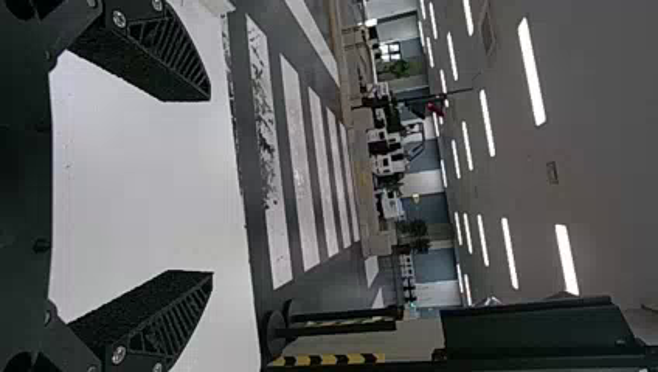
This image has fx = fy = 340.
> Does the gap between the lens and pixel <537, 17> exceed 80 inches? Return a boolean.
True
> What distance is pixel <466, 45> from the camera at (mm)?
7012
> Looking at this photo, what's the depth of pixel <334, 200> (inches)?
193.5
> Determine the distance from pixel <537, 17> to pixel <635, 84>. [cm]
173.7
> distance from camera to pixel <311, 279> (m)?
3.419
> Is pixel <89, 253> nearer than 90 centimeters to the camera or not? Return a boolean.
True
